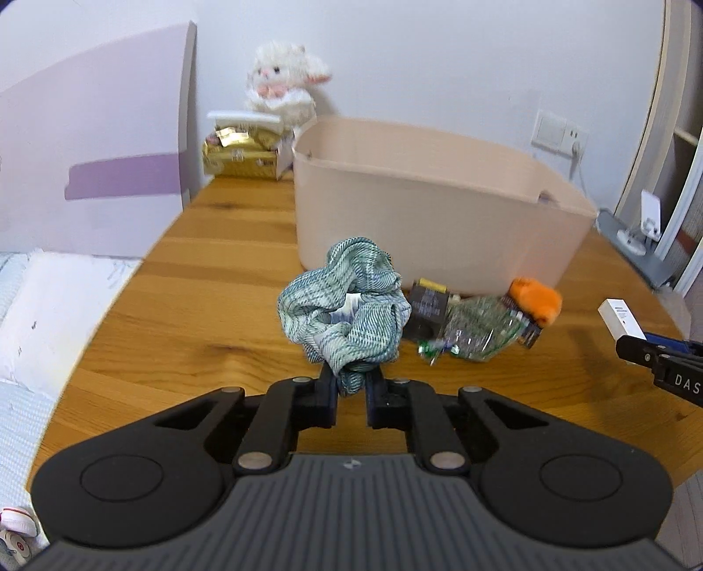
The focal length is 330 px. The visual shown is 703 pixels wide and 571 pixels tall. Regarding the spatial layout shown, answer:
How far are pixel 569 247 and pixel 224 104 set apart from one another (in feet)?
2.325

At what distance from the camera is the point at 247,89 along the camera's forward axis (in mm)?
523

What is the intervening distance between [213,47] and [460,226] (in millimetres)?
665

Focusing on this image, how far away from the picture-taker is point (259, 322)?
0.267 meters

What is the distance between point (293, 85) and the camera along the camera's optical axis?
512 mm

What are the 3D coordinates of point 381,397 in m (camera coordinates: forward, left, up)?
(0.103, -0.009, -0.036)

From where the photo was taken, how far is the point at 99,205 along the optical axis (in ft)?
2.020

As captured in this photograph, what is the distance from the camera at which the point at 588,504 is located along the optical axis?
3.8 cm

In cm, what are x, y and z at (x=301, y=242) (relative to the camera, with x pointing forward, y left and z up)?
(29.1, 4.5, 4.0)

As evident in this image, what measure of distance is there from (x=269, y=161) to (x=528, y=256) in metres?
0.396

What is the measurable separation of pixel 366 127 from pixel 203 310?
0.294m

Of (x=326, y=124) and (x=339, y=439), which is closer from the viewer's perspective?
(x=339, y=439)

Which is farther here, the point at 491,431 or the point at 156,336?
the point at 156,336

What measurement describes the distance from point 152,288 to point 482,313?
30.7 cm

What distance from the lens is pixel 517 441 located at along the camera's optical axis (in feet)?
0.202

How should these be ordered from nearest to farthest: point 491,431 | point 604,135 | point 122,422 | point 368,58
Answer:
point 491,431, point 122,422, point 368,58, point 604,135

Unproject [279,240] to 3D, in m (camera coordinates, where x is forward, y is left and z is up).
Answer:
(0.364, 0.082, 0.052)

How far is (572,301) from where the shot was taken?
33.7cm

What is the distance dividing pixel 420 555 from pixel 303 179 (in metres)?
0.248

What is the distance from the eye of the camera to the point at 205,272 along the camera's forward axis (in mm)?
308

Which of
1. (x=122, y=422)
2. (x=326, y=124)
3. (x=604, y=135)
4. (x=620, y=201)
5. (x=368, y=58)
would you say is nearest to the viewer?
(x=122, y=422)

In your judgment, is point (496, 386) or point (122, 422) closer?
point (122, 422)

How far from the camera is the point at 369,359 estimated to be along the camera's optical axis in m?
0.123
